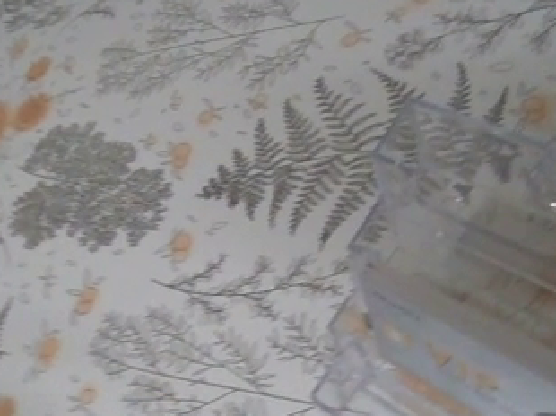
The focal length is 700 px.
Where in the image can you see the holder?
(501, 323)

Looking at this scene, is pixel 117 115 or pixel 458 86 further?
pixel 117 115

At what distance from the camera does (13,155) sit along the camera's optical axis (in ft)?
1.521

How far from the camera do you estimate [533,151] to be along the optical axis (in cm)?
31.7

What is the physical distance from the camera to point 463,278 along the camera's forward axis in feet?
0.991

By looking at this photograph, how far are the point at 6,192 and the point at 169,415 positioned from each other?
0.210m

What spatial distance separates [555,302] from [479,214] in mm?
50

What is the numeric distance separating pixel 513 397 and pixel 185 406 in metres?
0.160

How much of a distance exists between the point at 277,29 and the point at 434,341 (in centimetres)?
24.4

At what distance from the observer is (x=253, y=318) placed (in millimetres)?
331

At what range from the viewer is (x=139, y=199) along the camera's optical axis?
0.397 m

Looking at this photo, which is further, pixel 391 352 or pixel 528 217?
pixel 528 217

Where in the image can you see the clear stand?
[555,330]

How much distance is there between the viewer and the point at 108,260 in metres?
0.384

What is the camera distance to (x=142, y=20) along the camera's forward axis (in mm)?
473

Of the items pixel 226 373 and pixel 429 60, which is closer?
pixel 226 373

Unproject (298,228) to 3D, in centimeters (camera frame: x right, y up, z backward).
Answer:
(0.9, -1.1, -34.6)

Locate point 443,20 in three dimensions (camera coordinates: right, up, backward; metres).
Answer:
(0.082, 0.093, -0.372)

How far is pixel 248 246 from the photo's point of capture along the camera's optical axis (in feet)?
1.155
